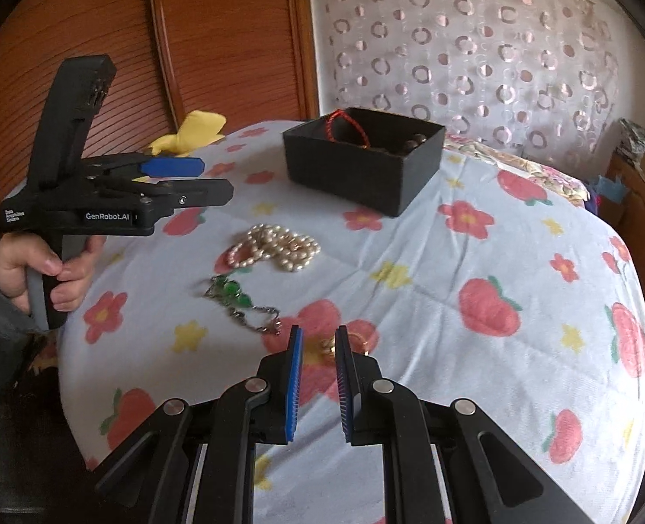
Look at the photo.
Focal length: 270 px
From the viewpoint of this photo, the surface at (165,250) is 21.4 cm away.
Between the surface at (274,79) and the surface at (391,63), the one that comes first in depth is the surface at (274,79).
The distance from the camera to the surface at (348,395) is 7.6 cm.
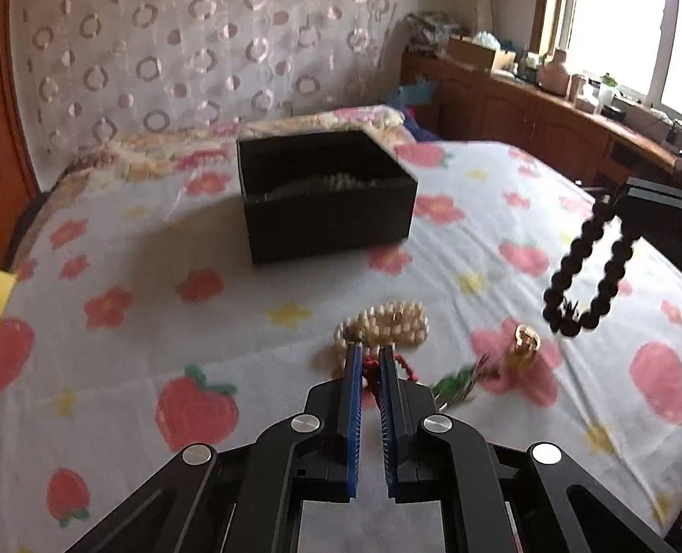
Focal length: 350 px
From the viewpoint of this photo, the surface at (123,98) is 150.7 cm away.
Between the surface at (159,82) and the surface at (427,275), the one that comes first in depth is the surface at (427,275).
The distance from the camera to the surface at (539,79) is 137.3 cm.
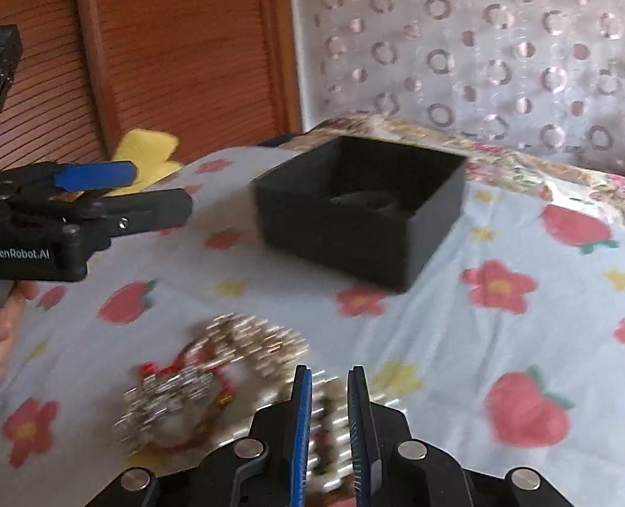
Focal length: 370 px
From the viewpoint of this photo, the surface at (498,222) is 29.4 cm away.
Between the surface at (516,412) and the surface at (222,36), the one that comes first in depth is the surface at (516,412).
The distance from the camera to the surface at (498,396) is 16.0 cm.
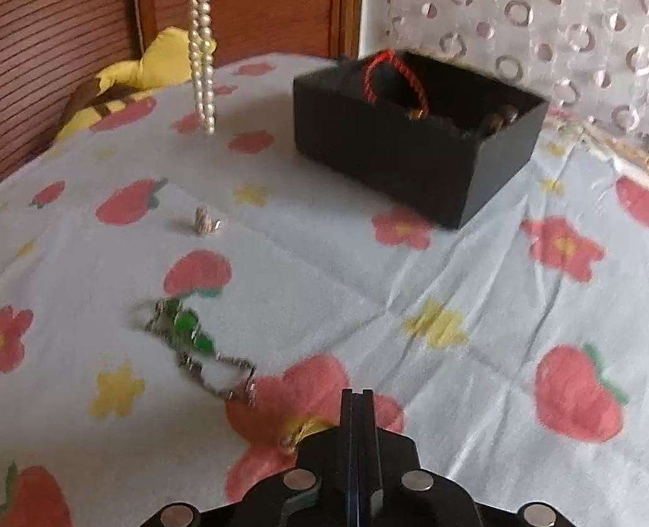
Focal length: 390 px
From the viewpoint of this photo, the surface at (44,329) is 16.3 cm away.
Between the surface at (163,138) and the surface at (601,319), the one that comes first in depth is the surface at (601,319).
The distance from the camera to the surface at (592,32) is 127.5 cm.
